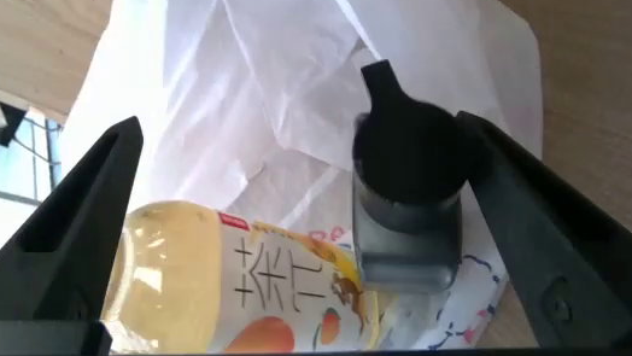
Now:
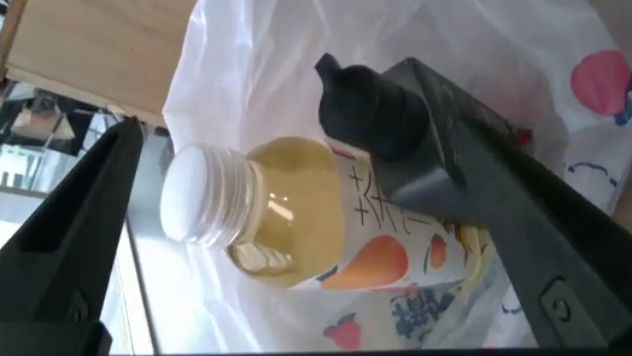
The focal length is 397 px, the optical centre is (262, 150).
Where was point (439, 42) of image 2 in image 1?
[361, 99]
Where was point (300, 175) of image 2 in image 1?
[178, 249]
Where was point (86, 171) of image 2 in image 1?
on the gripper
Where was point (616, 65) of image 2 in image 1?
hidden
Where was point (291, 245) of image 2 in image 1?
[158, 328]
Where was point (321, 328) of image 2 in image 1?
out of view
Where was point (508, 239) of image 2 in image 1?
on the gripper
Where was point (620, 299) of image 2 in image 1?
on the gripper
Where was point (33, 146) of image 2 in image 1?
out of view
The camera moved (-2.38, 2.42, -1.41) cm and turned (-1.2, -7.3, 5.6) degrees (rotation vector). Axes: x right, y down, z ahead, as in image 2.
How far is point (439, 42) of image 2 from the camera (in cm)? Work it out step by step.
Match in image 1: (361, 99)
Lens distortion: small
With the camera's turn undone = (361, 99) rotated by (1.2, 7.3, -5.6) degrees = (411, 76)
Disparity in y = 76 - 42 = 34 px
Pixels from centre = 76 - 150 = -74 px
Depth = (focal length * move down - pixels from centre * move ahead) / disparity = (397 * 2.42 - (-74) * (-1.41)) / 34 = (960.74 - 104.34) / 34 = 856.4 / 34 = 25.2 cm
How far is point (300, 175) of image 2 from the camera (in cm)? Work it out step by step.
Match in image 1: (178, 249)
Lens distortion: small
With the camera's turn undone = (178, 249) rotated by (1.2, 7.3, -5.6) degrees = (239, 244)
Disparity in y = 244 - 175 = 69 px
Pixels from centre = 244 - 150 = 94 px
Depth = (focal length * move down - pixels from centre * move ahead) / disparity = (397 * 2.42 - 94 * (-1.41)) / 69 = (960.74 - (-132.54)) / 69 = 1093.28 / 69 = 15.8 cm
